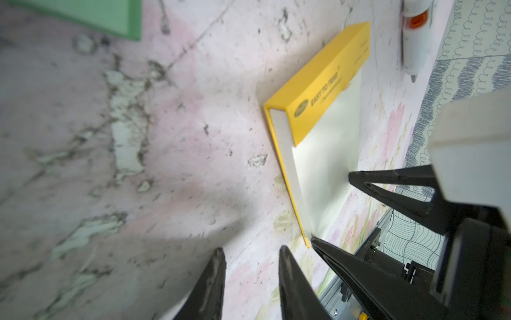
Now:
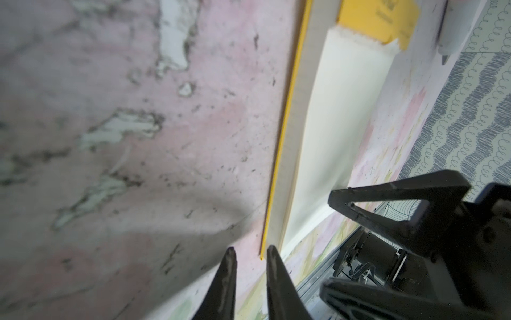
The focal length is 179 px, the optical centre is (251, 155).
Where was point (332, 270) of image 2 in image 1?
[340, 295]
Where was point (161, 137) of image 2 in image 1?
[125, 229]
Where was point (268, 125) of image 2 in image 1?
[232, 188]
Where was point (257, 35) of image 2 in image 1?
[206, 125]
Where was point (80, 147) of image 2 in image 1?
[51, 258]
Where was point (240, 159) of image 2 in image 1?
[208, 223]
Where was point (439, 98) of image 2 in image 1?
[424, 105]
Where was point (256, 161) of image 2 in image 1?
[225, 219]
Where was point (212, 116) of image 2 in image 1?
[173, 198]
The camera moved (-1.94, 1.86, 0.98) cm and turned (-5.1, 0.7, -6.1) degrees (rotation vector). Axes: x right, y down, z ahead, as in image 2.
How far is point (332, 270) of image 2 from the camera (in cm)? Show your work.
In image 1: (340, 295)
Lens distortion: small, but non-square pixels can throw off triangulation
Depth ≈ 34.2 cm
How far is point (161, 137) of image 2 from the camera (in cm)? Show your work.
In image 1: (125, 229)
Lens distortion: small
Without the rotation = (125, 229) rotated by (5.1, -0.7, 6.1) degrees = (119, 198)
Shift in y = 198 - 137 = 61 px
Pixels from centre = 198 - 155 = 43 px
Depth = (focal length · move down - pixels from centre · move ahead) / shift = (179 · 1.86 - 43 · 0.98) / 61 = (332.94 - 42.14) / 61 = 290.8 / 61 = 4.8 cm
